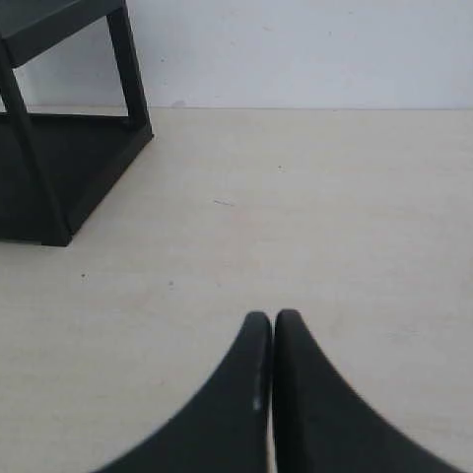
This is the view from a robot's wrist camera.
Query: Lateral offset direction of the rack seen at column 32, row 177 relative to the TCP: left or right? Reply in plain English.
Result: Left.
